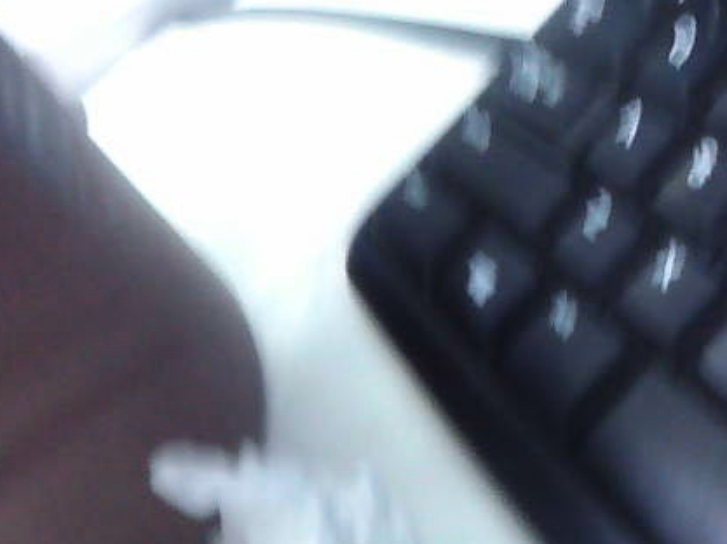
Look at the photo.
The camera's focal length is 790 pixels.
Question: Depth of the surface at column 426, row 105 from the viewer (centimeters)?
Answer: About 22.4 centimeters

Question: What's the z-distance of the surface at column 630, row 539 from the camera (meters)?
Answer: About 0.121 meters

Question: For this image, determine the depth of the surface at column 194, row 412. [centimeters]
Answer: About 16.2 centimeters

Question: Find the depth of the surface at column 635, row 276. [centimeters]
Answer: About 13.9 centimeters

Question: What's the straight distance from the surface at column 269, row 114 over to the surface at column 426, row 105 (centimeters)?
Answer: About 5.8 centimeters

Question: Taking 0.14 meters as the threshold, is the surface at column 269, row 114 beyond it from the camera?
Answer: Yes

